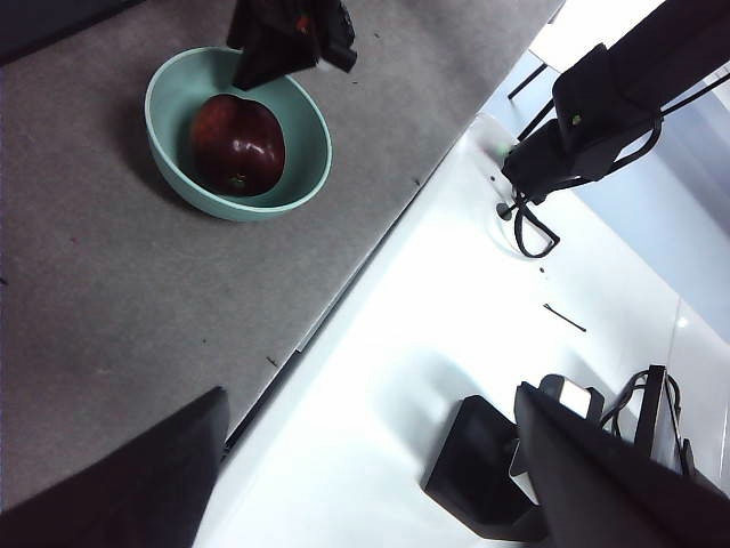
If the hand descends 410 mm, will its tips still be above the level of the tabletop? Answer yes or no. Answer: No.
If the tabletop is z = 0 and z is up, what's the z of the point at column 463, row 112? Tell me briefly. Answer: Its height is 0 mm.
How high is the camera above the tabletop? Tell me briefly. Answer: The camera is at 328 mm.
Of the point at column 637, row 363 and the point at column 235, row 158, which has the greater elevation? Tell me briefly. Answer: It's the point at column 235, row 158.
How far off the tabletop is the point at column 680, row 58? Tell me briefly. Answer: It's 198 mm up.
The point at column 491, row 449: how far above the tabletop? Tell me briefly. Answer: Its height is 23 mm.
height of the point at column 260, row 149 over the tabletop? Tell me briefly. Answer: It's 47 mm up.
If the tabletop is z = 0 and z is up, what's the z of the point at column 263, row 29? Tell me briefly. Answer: It's 89 mm up.
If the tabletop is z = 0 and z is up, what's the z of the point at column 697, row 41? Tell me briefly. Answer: It's 213 mm up.
